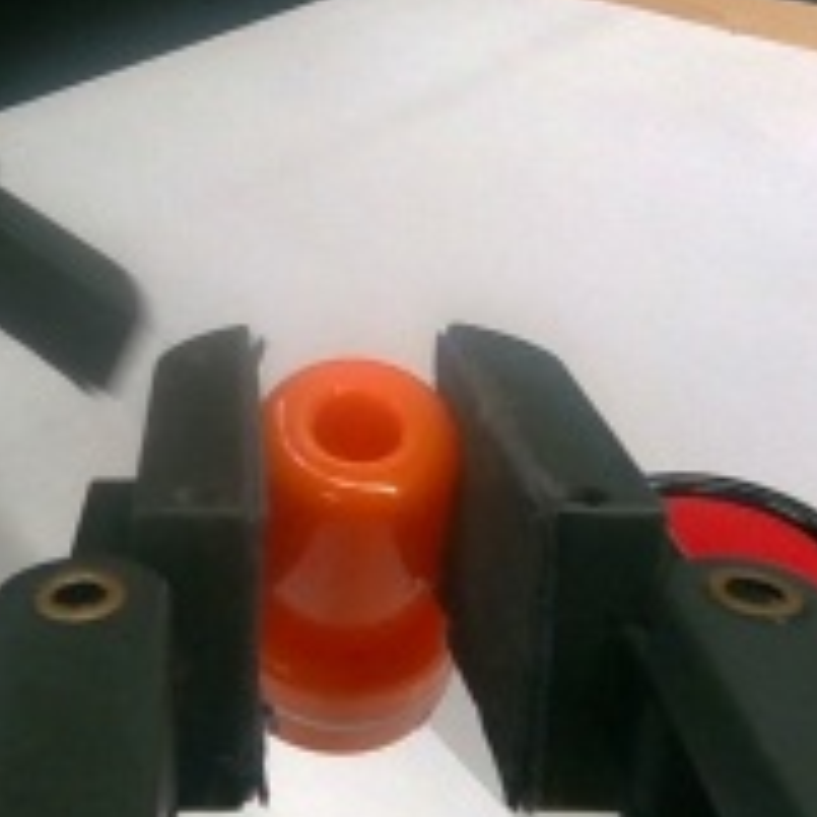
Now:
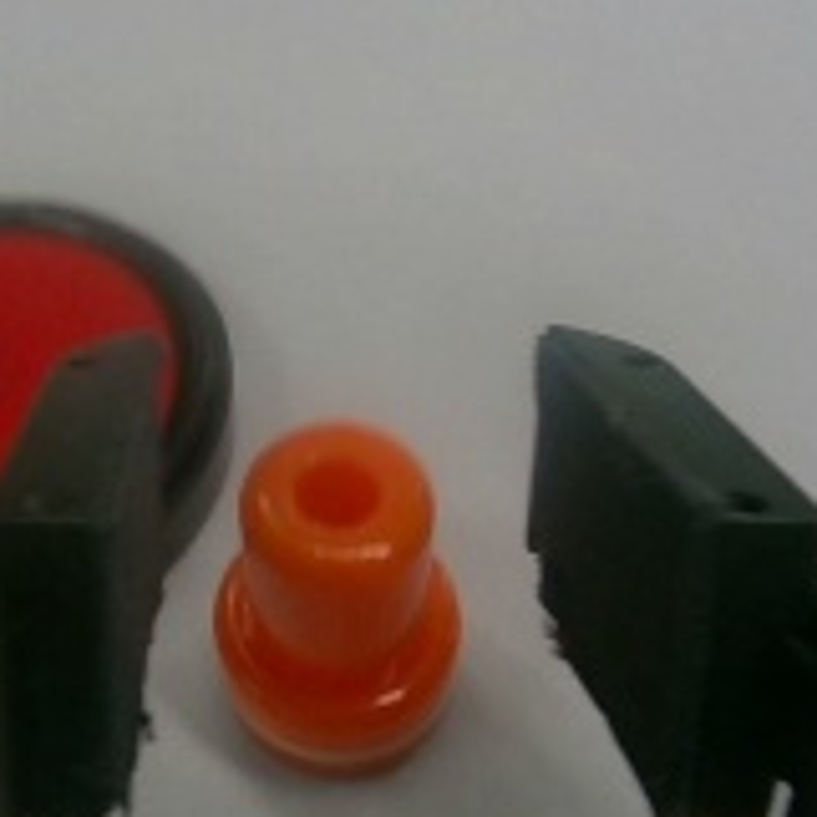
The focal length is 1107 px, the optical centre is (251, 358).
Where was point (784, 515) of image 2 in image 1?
on the gripper
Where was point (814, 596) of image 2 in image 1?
on the gripper
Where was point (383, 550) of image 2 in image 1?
moved
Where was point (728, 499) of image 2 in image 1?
on the gripper
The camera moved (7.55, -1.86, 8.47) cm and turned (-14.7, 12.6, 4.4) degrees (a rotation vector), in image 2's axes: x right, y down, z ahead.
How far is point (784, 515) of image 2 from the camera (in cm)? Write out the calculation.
In image 1: it moves with the camera, so can't triangulate
Depth by eye ~ 6.9 cm
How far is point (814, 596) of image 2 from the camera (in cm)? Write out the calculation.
In image 1: it moves with the camera, so can't triangulate
Depth by eye ~ 7.0 cm
